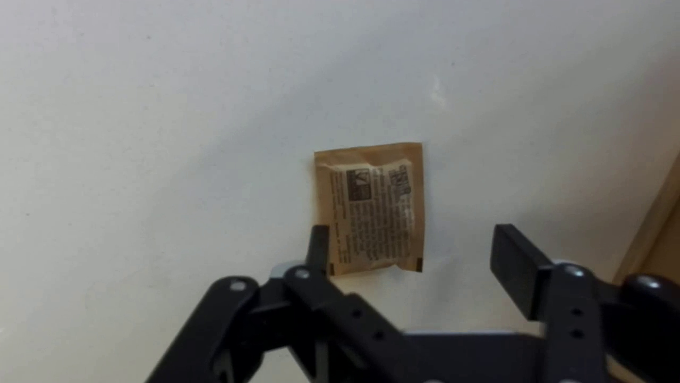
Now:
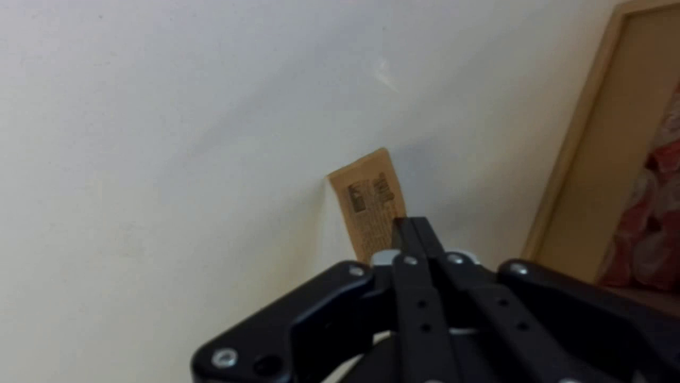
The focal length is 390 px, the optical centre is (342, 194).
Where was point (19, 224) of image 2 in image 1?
[45, 244]
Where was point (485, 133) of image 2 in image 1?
[558, 188]
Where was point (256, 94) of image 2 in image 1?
[301, 128]
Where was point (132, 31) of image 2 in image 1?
[175, 53]
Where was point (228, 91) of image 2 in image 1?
[271, 123]
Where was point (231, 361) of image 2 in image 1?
on the gripper
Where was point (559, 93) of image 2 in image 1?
[653, 149]
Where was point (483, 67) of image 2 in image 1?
[563, 114]
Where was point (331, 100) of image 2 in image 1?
[383, 140]
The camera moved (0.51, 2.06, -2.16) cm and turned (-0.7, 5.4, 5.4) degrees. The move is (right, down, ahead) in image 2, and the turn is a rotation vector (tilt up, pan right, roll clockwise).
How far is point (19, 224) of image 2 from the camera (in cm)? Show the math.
Match in image 1: (45, 244)
Lens distortion: small
With the camera's turn undone = (45, 244) rotated by (0.7, -5.4, -5.4) degrees = (-10, 275)
Parallax in y = 275 − 224 = 51 px
Pixels from centre = 275 − 194 = 81 px
Depth = (focal length × move down − pixels from centre × move ahead) ÷ parallax = (390 × 2.06 − 81 × (-2.16)) ÷ 51 = (803.4 − (-174.96)) ÷ 51 = 978.36 ÷ 51 = 19.2 cm
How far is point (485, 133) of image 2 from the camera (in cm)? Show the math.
Match in image 1: (558, 188)
Lens distortion: small
With the camera's turn undone = (558, 188) rotated by (0.7, -5.4, -5.4) degrees = (511, 166)
Parallax in y = 166 − 133 = 33 px
Pixels from centre = 166 − 194 = -28 px
Depth = (focal length × move down − pixels from centre × move ahead) ÷ parallax = (390 × 2.06 − (-28) × (-2.16)) ÷ 33 = (803.4 − 60.48) ÷ 33 = 742.92 ÷ 33 = 22.5 cm
